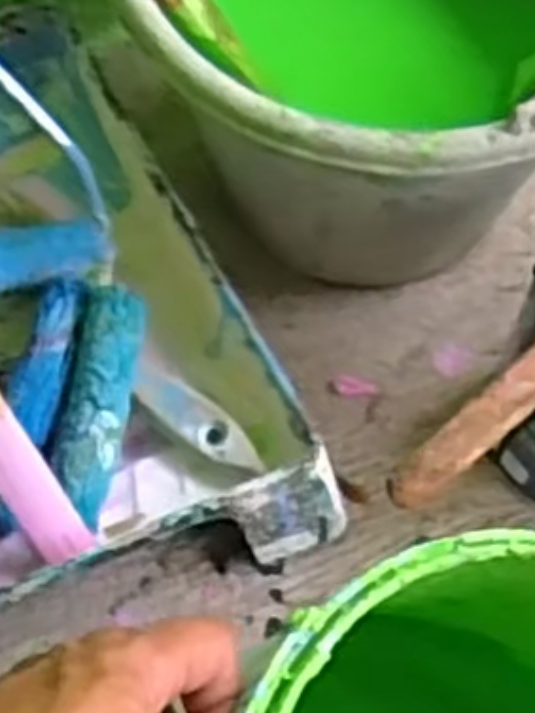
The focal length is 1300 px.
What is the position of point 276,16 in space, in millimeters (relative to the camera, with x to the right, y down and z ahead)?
(6, -183, 719)

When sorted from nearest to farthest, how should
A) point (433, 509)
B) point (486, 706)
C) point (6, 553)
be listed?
1. point (486, 706)
2. point (6, 553)
3. point (433, 509)

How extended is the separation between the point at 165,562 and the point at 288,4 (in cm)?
31.3

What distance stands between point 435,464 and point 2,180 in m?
0.31

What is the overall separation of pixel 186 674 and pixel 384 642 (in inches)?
7.19

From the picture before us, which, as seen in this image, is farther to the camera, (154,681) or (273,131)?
(273,131)

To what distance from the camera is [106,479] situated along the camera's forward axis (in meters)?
0.56

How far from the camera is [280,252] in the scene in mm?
668

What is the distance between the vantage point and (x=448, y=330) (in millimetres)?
676

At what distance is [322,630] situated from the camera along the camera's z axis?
34.8 centimetres

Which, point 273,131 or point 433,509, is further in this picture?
point 433,509

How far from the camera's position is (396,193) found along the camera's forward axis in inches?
23.03

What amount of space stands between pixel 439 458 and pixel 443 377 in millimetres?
190

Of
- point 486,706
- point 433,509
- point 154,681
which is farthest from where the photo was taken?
point 433,509

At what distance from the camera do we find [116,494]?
581mm

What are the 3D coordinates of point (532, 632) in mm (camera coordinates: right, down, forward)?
(91, 95, 438)

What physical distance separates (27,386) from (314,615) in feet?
0.86

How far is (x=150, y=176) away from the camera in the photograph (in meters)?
0.64

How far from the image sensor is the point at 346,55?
0.72 metres

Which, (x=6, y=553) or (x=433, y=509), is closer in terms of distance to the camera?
(x=6, y=553)

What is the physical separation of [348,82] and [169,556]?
0.952 ft

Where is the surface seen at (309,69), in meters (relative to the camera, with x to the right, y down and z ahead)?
(0.023, -0.157, 0.730)

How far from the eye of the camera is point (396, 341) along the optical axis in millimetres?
674
